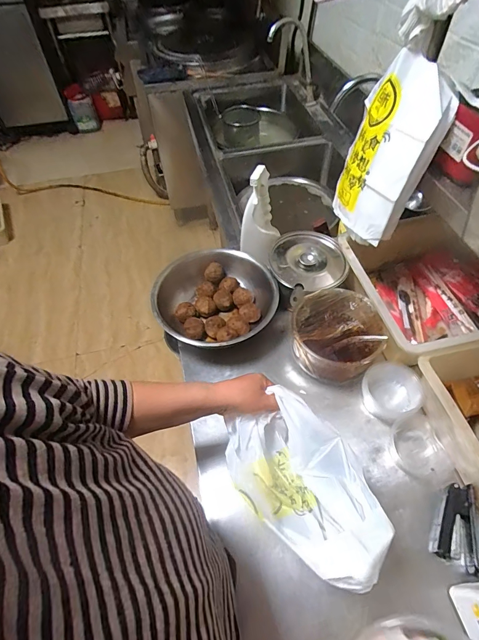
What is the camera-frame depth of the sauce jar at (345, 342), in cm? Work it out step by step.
Edges: (291, 337), (388, 337)
Real span parallel to the image plane ≈ 19.5 cm
Span in the image = 388 - 291 = 97 px
Focal length ≈ 350 px
Distance from the camera = focal length × real span / span in the image = 350 × 19.5 / 97 = 70.4 cm
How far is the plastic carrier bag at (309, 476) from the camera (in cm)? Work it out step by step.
Edges: (229, 419), (369, 591)
Real span parallel to the image plane ≈ 30.3 cm
Span in the image = √((369 - 229)² + (591 - 419)²) = 222 px
Distance from the camera = focal length × real span / span in the image = 350 × 30.3 / 222 = 47.8 cm
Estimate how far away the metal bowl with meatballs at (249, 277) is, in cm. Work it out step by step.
Edges: (150, 298), (279, 298)
Real span parallel to the image plane ≈ 28.5 cm
Span in the image = 279 - 150 = 129 px
Distance from the camera = focal length × real span / span in the image = 350 × 28.5 / 129 = 77.3 cm
